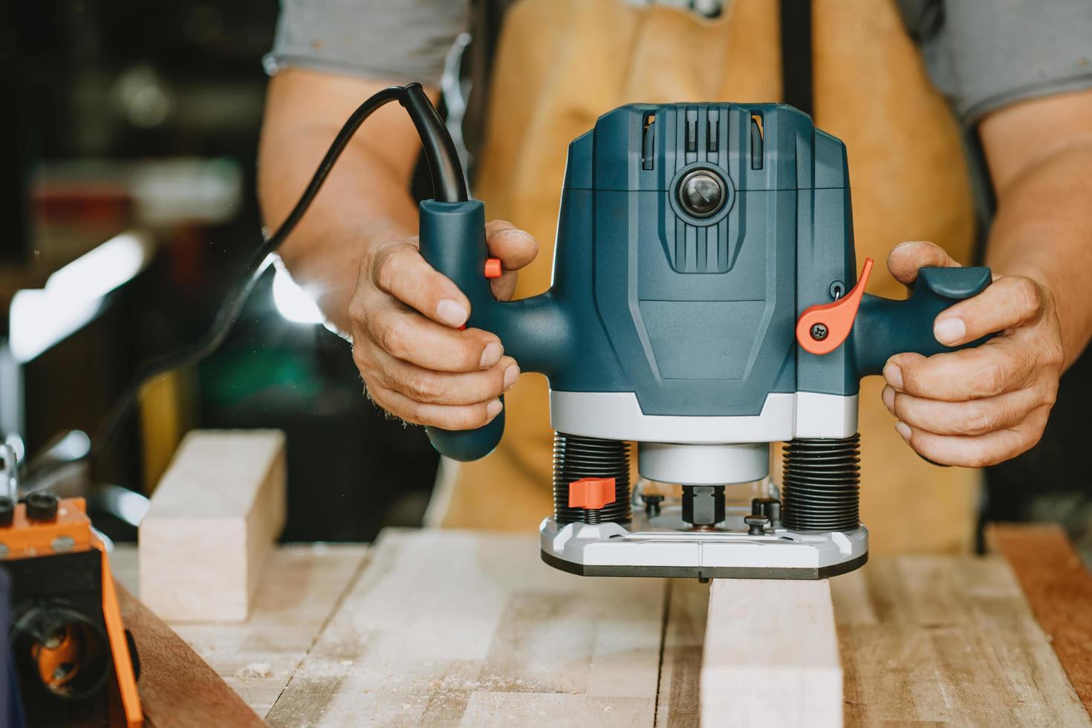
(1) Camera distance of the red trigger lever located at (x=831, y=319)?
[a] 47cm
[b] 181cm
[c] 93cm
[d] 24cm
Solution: [c]
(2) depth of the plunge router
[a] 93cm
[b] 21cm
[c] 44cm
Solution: [a]
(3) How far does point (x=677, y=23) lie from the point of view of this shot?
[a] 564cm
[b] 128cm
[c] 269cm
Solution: [b]
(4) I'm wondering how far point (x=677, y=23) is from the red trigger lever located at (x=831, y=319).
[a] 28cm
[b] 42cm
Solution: [b]
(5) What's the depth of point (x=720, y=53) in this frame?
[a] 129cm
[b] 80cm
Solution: [a]
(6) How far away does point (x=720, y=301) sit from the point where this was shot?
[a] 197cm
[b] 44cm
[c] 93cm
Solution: [c]
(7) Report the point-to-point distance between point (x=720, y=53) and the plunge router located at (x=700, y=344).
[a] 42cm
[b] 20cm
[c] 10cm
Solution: [a]
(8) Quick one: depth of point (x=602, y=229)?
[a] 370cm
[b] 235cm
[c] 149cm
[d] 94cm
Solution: [d]
